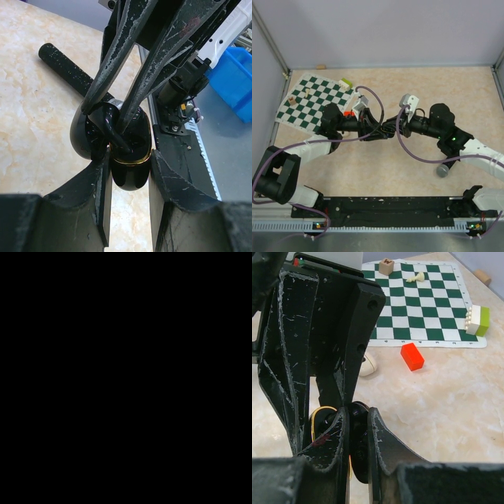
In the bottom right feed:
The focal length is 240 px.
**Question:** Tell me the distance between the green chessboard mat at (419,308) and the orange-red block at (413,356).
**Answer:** The distance is about 17.5 centimetres.

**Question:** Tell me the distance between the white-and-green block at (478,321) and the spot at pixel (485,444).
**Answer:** The distance is about 26.6 centimetres.

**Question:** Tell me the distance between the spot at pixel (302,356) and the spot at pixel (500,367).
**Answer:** The distance is about 45.6 centimetres.

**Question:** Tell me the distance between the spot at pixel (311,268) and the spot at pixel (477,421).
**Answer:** The distance is about 38.1 centimetres.

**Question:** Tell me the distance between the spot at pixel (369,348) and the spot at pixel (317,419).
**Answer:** The distance is about 36.0 centimetres.

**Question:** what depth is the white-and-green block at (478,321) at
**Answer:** About 51.9 centimetres.

